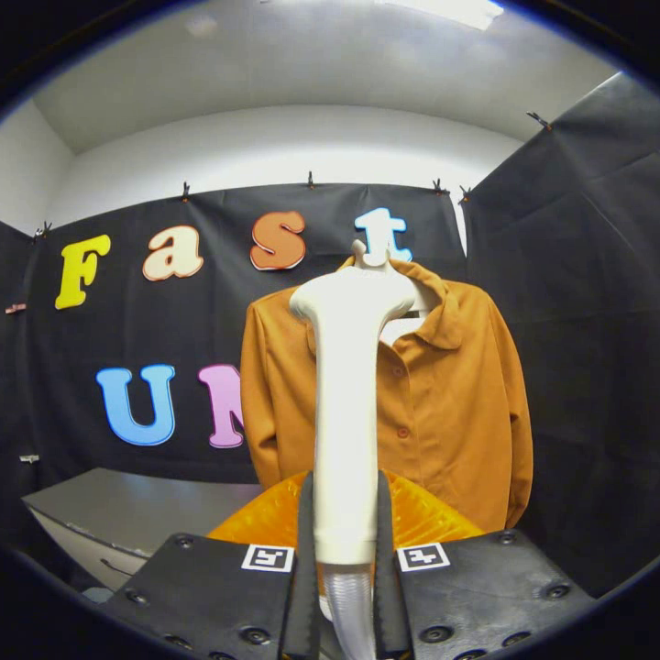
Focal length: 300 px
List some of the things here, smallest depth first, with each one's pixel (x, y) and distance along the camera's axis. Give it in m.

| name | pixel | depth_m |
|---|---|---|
| brown button-up shirt | [454, 421] | 0.411 |
| blue letter U | [113, 382] | 0.787 |
| black fabric curtain | [191, 324] | 0.897 |
| orange letter S | [279, 246] | 1.006 |

